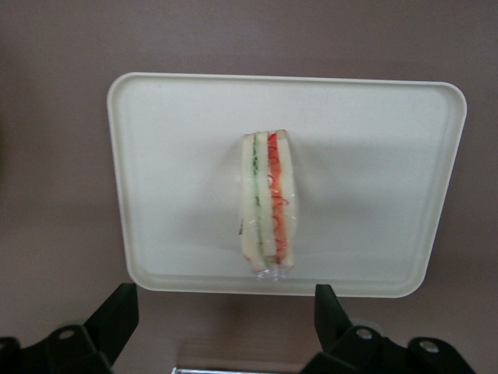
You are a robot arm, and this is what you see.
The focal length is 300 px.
Ignore everything else; how wide is the cream rectangular tray, in cm? Tell me briefly. Answer: The cream rectangular tray has a width of 27.0 cm.
Pick the farther one: the cream rectangular tray or the layered triangular sandwich. Use a full sentence. Answer: Comparing the layered triangular sandwich and the cream rectangular tray, the more distant object is the cream rectangular tray.
What is the longest measurement of the cream rectangular tray, in cm? Use a full sentence. Answer: The object referred to as the cream rectangular tray is roughly 38.5 cm long.
